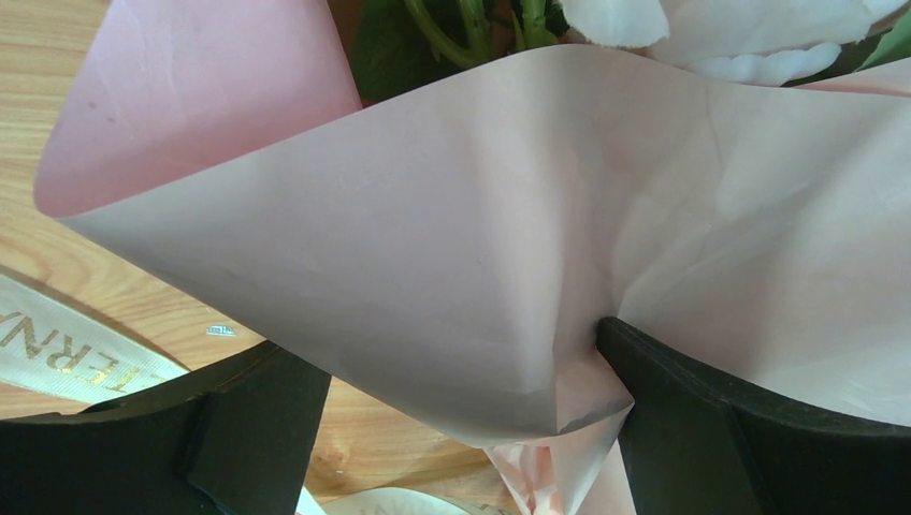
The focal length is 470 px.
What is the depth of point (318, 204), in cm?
9.6
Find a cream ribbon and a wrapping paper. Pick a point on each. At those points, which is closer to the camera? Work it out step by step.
Cream ribbon: pixel (68, 358), depth ≈ 14.3 cm
Wrapping paper: pixel (422, 235), depth ≈ 10.2 cm
Depths: 10.2 < 14.3
Closer to the camera: wrapping paper
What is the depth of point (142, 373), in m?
0.150
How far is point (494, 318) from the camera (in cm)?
10.6
